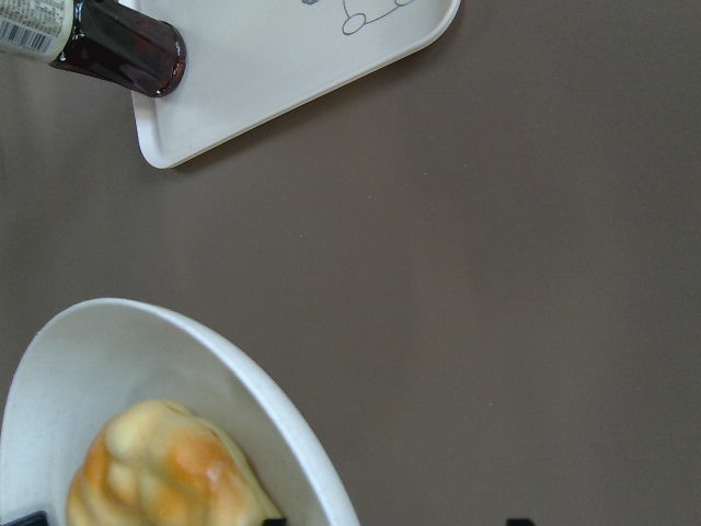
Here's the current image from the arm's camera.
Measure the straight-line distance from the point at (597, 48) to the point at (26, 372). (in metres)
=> 0.316 metres
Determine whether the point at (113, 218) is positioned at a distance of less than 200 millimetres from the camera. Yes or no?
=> no
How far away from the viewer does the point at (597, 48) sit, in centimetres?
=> 26.7 centimetres
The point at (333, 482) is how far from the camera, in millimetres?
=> 136 millimetres
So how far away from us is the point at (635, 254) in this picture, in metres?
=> 0.260 metres
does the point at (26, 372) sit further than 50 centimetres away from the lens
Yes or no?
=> no
